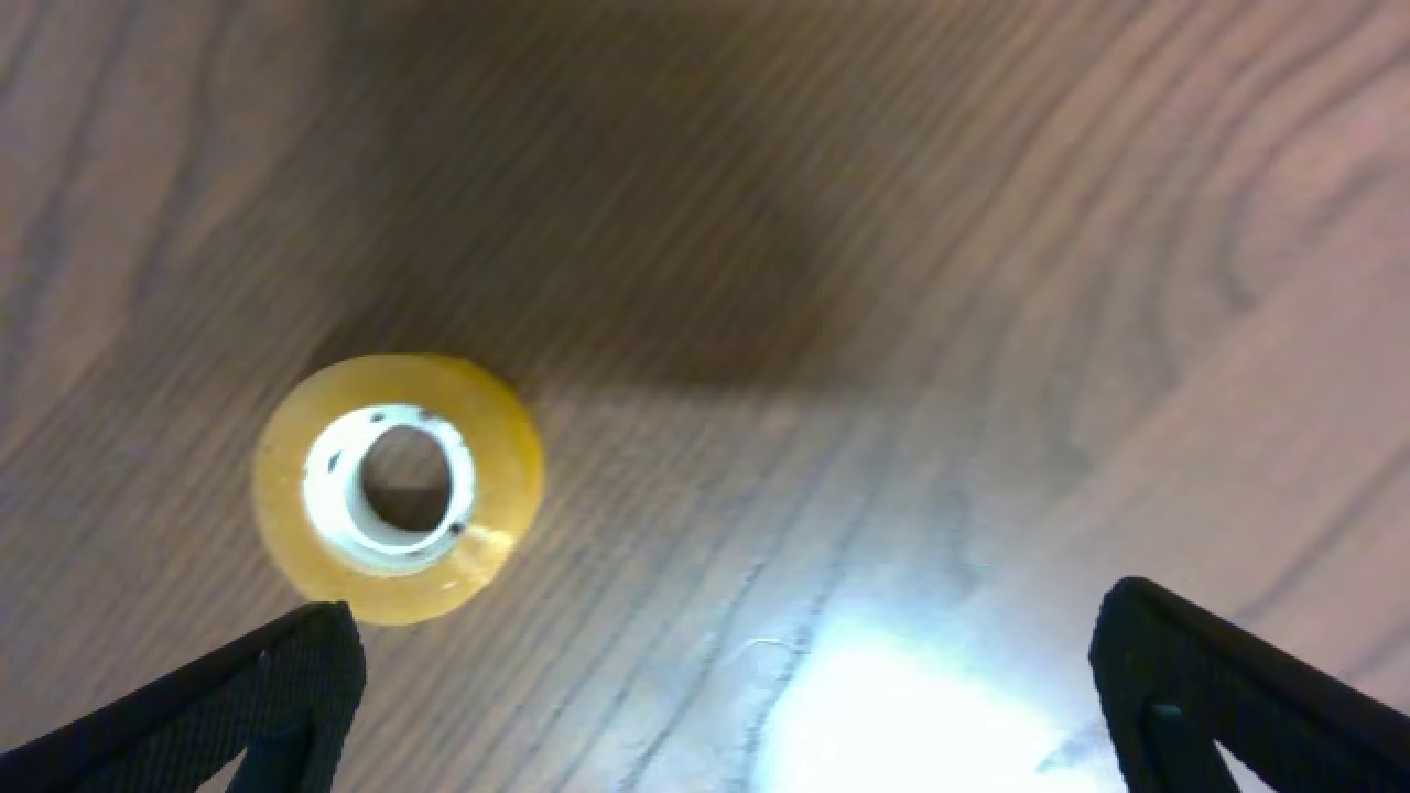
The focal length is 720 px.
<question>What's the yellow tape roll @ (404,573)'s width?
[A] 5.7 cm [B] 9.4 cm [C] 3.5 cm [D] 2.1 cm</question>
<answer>[A] 5.7 cm</answer>
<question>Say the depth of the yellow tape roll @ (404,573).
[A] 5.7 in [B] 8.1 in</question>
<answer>[A] 5.7 in</answer>
